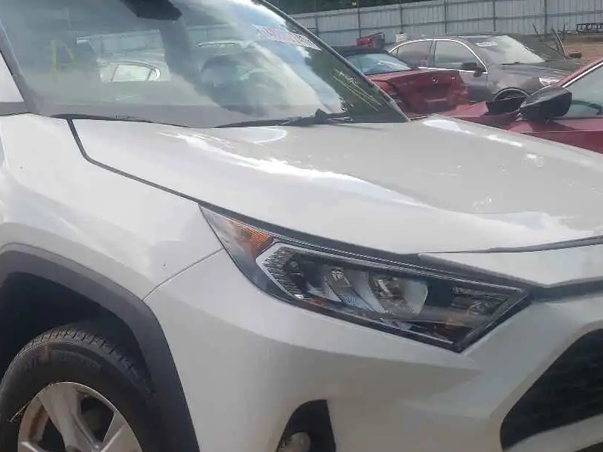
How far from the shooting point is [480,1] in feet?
118

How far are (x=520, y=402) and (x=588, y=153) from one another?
1314 mm

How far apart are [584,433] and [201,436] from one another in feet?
2.59

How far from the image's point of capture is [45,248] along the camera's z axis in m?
2.38

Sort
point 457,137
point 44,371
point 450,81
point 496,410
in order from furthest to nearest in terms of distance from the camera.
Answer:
point 450,81 → point 457,137 → point 44,371 → point 496,410

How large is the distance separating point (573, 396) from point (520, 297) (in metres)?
0.25

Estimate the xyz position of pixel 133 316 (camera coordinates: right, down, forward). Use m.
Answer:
(-0.37, 0.20, 2.14)

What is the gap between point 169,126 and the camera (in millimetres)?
2708

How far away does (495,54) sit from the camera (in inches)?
560

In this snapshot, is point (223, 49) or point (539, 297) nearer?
point (539, 297)

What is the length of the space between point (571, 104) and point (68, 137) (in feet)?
10.2

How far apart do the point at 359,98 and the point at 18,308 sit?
4.94 feet

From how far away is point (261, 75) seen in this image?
10.8 ft

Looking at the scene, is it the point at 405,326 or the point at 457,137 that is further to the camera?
the point at 457,137

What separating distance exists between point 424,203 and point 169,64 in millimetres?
1248

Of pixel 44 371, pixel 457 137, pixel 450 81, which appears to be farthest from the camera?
pixel 450 81

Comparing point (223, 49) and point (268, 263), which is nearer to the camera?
point (268, 263)

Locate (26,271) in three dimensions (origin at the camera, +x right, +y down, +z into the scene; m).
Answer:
(-0.69, 0.11, 2.43)

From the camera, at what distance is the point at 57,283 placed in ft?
7.98

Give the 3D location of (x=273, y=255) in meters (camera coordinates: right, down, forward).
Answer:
(-0.06, 0.06, 2.01)

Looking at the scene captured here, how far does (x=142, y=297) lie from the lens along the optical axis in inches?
83.9

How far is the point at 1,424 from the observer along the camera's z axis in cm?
255

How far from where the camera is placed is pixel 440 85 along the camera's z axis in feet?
36.6
